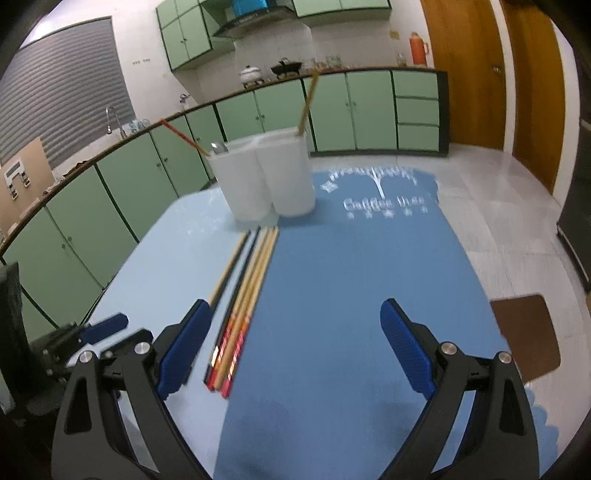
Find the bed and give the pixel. Not in frame.
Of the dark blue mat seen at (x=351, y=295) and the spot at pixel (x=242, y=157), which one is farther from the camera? spot at pixel (x=242, y=157)
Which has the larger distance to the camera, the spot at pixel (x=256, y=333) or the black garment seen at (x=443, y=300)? Not in view.
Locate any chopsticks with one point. (x=240, y=295)
